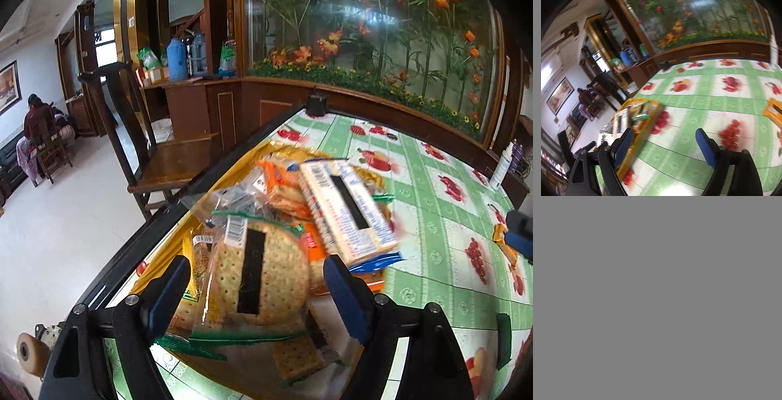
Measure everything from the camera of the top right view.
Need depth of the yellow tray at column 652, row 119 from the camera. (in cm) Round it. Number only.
27
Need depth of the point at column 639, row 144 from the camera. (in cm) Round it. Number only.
23
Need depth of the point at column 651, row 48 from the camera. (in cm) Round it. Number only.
126
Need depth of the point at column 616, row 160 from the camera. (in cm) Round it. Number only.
7
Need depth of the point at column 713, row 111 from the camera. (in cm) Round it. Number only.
23
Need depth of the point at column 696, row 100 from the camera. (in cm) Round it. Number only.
28
